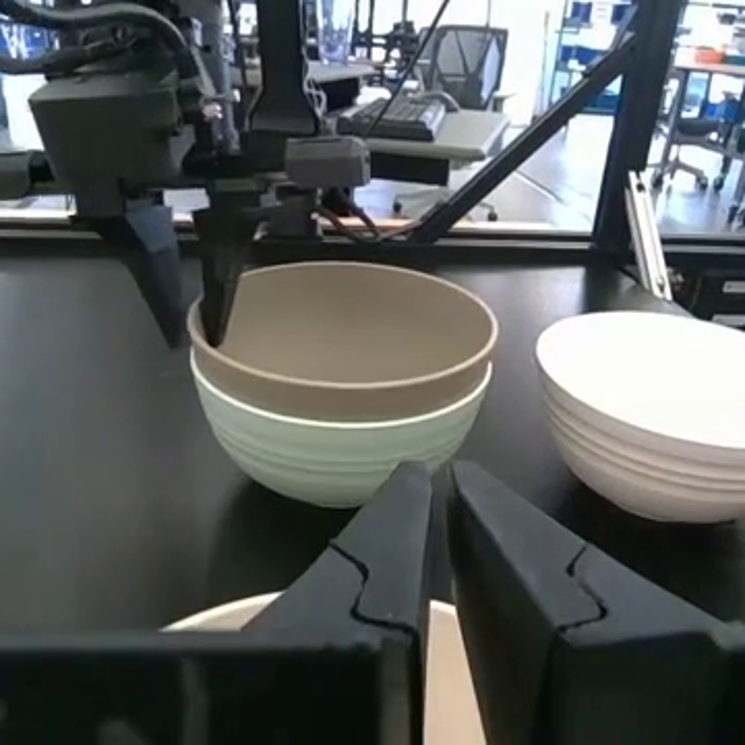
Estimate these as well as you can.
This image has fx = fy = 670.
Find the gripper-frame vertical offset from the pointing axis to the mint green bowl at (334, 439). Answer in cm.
down 6.7 centimetres
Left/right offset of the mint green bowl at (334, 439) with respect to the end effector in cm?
left 3.0 centimetres
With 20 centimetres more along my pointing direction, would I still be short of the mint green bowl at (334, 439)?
no
